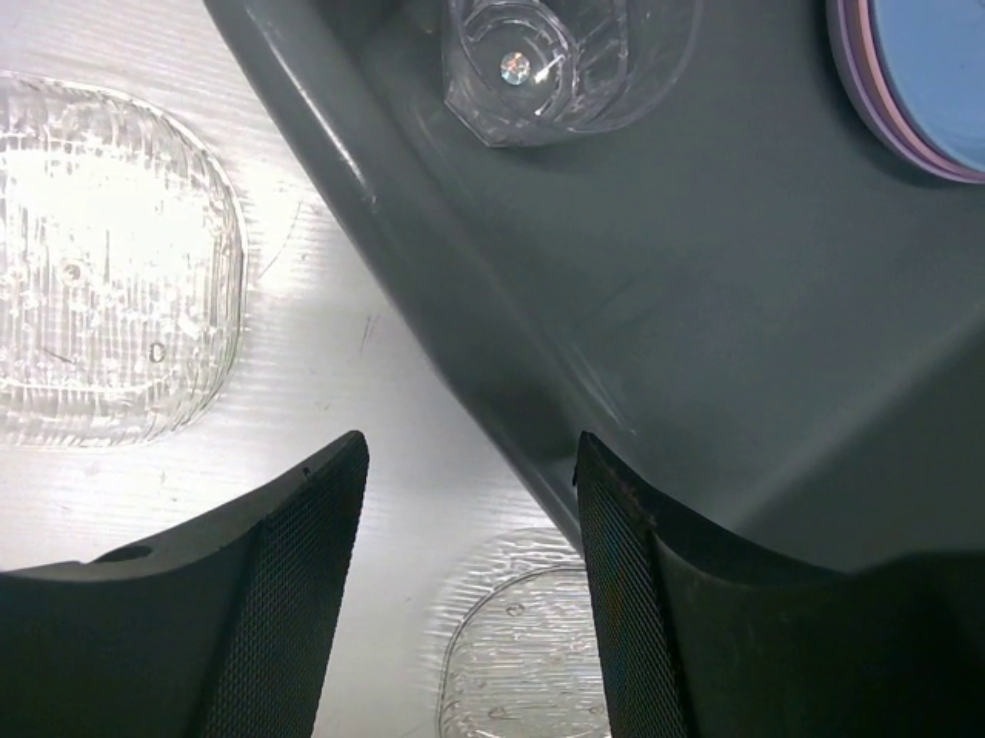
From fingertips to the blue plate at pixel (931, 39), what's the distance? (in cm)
That's about 29.7 cm.
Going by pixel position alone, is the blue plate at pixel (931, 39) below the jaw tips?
No.
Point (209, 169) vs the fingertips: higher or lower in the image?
In the image, point (209, 169) appears higher than the fingertips.
